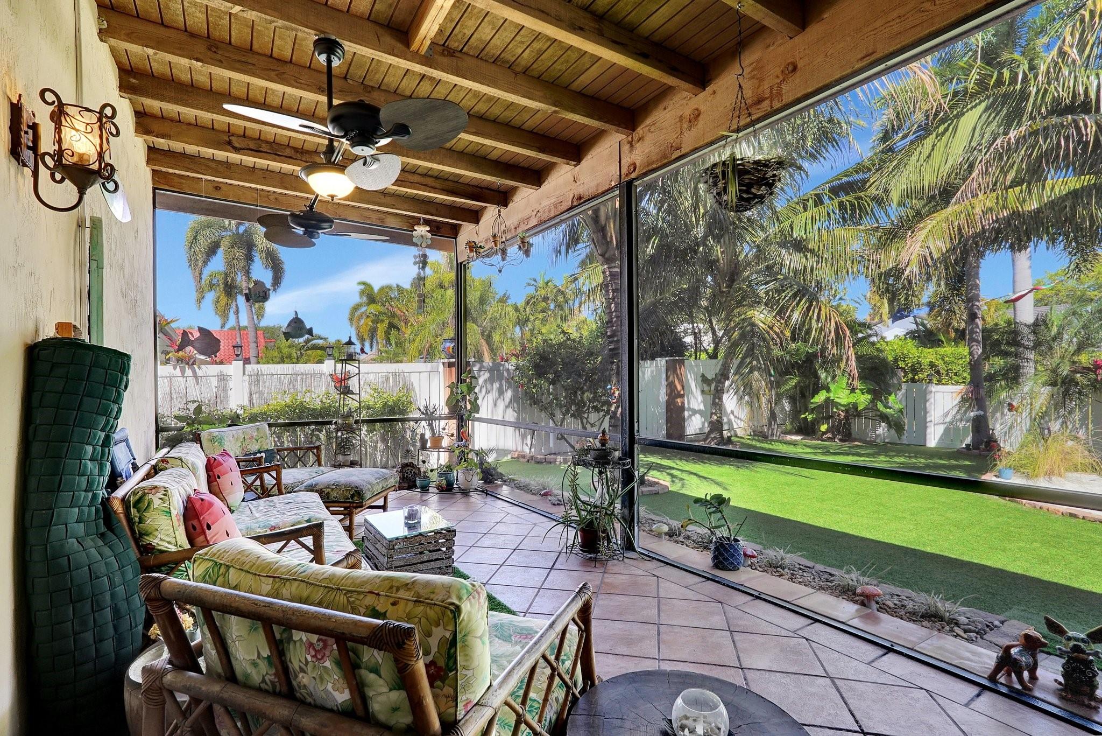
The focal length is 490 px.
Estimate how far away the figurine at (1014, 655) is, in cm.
203.9
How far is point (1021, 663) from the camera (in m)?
1.979
